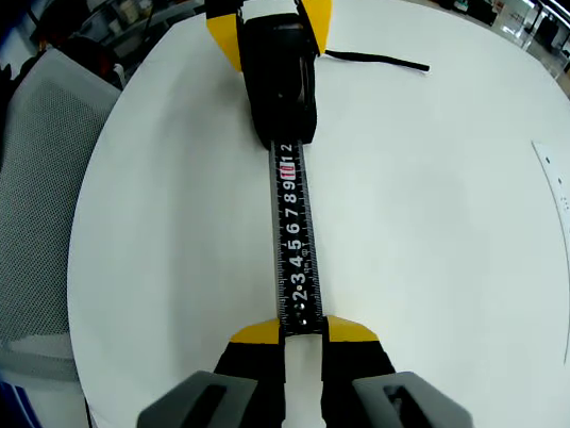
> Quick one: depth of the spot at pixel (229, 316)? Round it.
Around 13cm.
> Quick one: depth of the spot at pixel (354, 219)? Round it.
Around 14cm.
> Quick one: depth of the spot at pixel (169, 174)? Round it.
Around 17cm.
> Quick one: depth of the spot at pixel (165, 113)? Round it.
Around 20cm.
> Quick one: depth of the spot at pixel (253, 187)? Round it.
Around 16cm.
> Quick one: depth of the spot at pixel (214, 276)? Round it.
Around 14cm.
